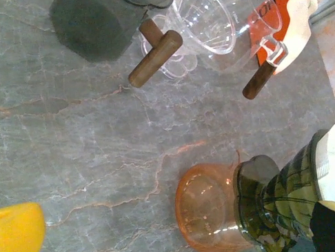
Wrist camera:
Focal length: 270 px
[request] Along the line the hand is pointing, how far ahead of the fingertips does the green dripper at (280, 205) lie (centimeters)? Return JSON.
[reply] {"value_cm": 9.1}
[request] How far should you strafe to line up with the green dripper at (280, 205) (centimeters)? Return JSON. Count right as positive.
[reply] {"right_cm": 8.1}
